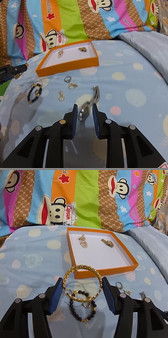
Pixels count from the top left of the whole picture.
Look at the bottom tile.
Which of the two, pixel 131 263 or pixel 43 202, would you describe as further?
pixel 43 202

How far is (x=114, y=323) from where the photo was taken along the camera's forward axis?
0.440ft

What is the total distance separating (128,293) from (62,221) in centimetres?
40.8

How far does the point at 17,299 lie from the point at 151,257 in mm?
506

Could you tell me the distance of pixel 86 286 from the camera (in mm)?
194

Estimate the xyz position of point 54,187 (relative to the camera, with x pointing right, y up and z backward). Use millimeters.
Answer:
(-149, 345, -339)

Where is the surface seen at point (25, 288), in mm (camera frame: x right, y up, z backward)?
(-131, -77, -154)

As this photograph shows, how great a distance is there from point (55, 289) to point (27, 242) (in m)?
0.245

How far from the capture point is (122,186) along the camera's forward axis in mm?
460

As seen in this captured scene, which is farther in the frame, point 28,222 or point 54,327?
point 28,222

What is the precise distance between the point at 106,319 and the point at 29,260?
0.243 meters

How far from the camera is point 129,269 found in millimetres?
247

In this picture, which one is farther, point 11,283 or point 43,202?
point 43,202

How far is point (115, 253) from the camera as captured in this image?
0.313m

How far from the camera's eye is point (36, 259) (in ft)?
0.710

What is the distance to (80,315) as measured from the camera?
14.2cm

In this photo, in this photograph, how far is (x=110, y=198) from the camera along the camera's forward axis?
0.479 m
